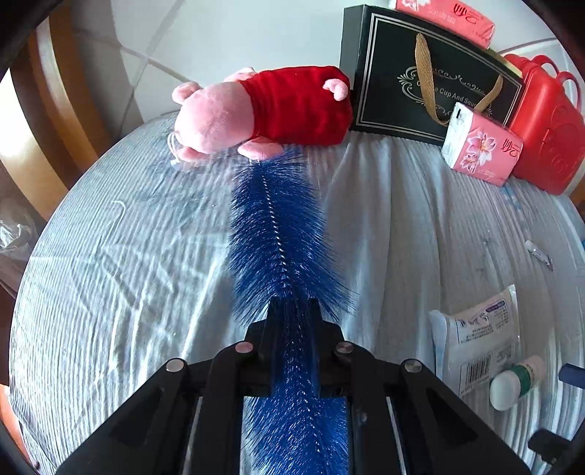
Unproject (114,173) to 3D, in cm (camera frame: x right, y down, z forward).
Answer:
(-25.9, -10.8, 23.9)

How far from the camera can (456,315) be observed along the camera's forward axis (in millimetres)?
135

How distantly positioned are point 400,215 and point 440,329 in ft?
0.354

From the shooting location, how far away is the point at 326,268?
0.151 m

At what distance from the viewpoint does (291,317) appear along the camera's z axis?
0.111 meters

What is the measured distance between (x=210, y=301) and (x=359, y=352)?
0.360 feet

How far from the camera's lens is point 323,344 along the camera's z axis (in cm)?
8.3

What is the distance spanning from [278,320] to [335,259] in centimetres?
7.9

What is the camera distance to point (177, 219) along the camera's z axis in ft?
0.622

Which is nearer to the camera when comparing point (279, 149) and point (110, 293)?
point (110, 293)

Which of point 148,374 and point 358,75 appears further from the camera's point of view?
point 358,75

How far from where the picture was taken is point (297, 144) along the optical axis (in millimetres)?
230

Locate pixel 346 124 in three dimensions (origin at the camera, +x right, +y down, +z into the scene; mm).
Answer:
(57, -129, 206)

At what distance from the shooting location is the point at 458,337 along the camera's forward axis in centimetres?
10.9

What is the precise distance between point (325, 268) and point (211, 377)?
0.341ft

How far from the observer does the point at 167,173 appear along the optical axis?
0.745 ft

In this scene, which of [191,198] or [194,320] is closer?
[194,320]

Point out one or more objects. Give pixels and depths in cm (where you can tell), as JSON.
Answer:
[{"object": "pink plush pig", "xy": [263, 109], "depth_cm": 18.2}, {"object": "black gift bag", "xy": [420, 73]}, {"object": "blue bristle brush", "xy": [277, 238], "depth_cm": 13.8}]
